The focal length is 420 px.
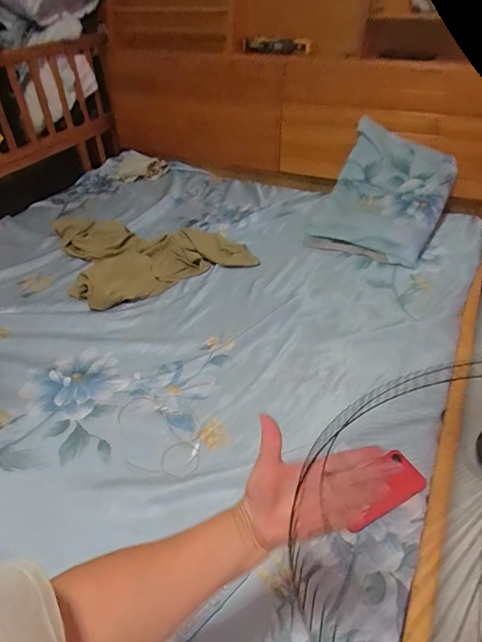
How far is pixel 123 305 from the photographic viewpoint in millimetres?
1053

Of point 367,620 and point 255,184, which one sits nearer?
point 367,620

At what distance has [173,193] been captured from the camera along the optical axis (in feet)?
5.17

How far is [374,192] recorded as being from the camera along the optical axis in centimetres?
129.3

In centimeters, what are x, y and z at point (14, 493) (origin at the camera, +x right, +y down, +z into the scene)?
(-36.5, 27.9, 67.8)

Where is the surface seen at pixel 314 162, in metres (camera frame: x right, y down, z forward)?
(0.263, -0.570, 1.511)

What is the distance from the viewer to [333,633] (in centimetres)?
54.3

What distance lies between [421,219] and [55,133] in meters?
1.36

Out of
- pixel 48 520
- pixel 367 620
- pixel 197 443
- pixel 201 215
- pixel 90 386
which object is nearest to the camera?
pixel 367 620

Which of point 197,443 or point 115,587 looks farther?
point 197,443

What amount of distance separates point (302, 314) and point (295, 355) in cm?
13.9

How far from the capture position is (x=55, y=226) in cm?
139.9

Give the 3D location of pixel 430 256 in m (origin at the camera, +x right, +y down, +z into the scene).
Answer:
(0.535, -0.181, 1.187)

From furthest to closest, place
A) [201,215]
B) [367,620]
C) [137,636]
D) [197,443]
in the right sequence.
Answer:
[201,215] → [197,443] → [367,620] → [137,636]

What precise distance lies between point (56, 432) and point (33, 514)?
0.539ft

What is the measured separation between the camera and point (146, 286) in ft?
3.71

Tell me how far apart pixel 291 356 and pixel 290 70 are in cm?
97.0

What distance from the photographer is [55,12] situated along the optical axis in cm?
152.8

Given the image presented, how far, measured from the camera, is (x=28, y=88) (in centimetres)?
148.2

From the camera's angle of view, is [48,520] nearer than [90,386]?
Yes

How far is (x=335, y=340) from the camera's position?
954 millimetres

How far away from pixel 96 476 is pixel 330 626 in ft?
1.37

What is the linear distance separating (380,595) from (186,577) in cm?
35.3
